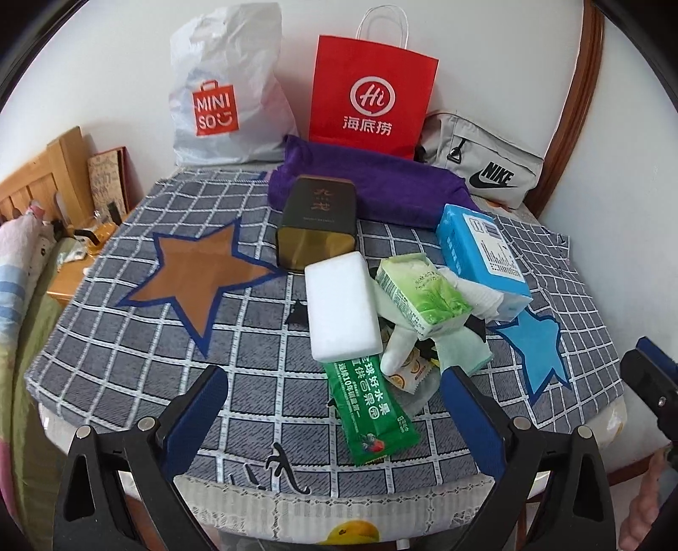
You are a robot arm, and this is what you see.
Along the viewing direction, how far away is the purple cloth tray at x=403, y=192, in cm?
Somewhere near 43.7 centimeters.

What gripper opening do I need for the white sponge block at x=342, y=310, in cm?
Roughly 5.1 centimeters.

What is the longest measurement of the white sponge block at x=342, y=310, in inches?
Around 3.2 inches long.

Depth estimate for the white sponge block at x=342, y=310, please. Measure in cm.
Depth: 19.3 centimeters.

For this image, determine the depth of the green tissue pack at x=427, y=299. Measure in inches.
About 7.1 inches.

